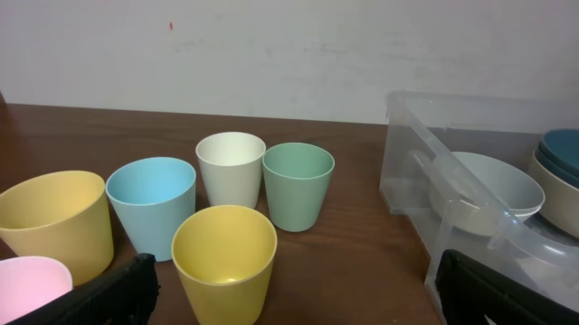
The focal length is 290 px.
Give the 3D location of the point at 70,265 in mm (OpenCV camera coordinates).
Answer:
(-184, 86, 241)

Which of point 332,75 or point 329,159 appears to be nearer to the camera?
point 329,159

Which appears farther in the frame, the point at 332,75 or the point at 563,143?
the point at 332,75

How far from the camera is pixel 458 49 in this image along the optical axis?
542mm

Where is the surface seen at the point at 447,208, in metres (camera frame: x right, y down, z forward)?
(0.130, 0.038, 0.244)

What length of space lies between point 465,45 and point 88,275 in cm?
65.8

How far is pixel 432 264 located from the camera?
0.283 m

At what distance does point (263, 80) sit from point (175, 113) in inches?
7.63

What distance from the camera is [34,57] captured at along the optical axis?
542 mm

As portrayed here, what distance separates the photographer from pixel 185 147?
0.487 m

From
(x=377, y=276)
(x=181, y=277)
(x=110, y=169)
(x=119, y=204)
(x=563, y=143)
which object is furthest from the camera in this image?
(x=110, y=169)

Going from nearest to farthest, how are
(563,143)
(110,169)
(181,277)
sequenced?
(181,277)
(563,143)
(110,169)

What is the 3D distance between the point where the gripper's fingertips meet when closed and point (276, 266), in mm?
215

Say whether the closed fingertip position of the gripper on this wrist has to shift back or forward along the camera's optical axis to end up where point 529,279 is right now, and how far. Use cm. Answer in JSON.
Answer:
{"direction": "forward", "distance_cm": 7.9}

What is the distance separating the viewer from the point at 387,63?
55.4 centimetres

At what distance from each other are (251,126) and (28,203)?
0.364 metres

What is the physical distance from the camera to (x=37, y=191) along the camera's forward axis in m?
0.264

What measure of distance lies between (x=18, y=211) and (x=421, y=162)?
367 millimetres

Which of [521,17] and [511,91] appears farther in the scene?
[511,91]

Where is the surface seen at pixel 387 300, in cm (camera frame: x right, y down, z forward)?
(9.0, 12.9, 27.4)

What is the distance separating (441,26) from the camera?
0.521m

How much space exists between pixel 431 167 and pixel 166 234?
9.74 inches

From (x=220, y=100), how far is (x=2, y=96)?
0.435 m

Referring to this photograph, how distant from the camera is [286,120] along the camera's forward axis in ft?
1.988

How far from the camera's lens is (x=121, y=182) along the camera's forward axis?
0.891 ft

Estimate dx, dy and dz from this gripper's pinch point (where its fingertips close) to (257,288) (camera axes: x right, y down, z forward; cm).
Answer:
(-2.3, 5.4, 10.9)

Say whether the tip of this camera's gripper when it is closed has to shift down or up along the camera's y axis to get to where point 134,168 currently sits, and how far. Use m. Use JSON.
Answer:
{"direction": "up", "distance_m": 0.029}
